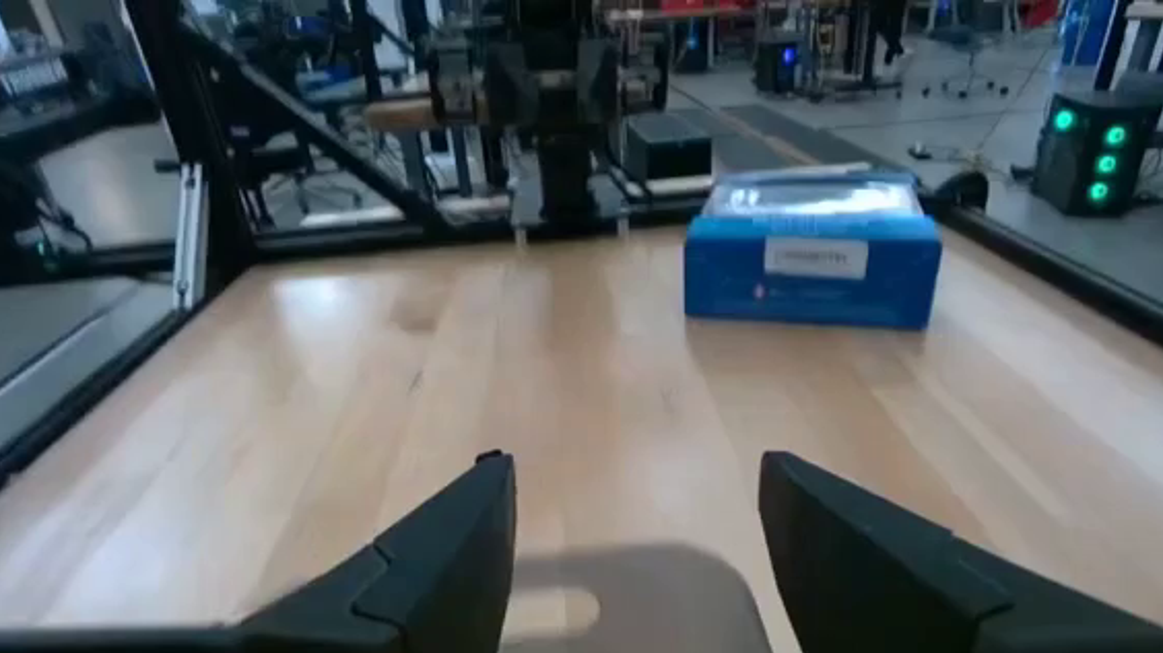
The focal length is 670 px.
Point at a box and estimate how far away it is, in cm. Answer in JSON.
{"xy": [809, 246], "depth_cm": 45.3}
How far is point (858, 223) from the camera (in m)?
0.459
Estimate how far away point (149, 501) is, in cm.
35.9
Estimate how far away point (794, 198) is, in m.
0.516
